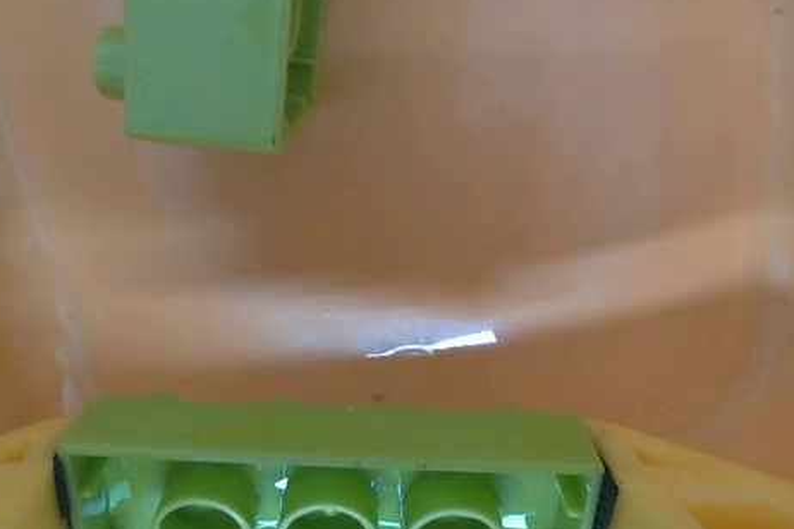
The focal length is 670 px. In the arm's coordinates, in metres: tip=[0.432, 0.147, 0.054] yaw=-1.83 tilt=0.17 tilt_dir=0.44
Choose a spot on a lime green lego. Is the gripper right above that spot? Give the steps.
Lime green lego: at (327, 509)
Going straight down, the gripper lands at: (339, 456)
Offset right in the image ≈ 0.000 m
Offset up in the image ≈ 0.006 m (as if seen from straight overhead; perspective puts the point's pixel below the landing spot)
Image right, in the arm's axes = (cos(yaw), sin(yaw)) = (cos(-1.83), sin(-1.83)) = (-0.256, -0.967)
Image up, in the arm's axes = (-sin(yaw), cos(yaw)) = (0.967, -0.256)
Move = offset right × image right + offset up × image up = 0.000 × (-0.256, -0.967) + 0.006 × (0.967, -0.256) = (0.006, -0.002) m
Goal = tip + move = (0.432, 0.147) + (0.006, -0.002) = (0.438, 0.145) m
Length of the move = √(0.006² + (-0.002)²) = 0.006 m
Lined up (within 0.02 m)? 0.006 < 0.02, so yes
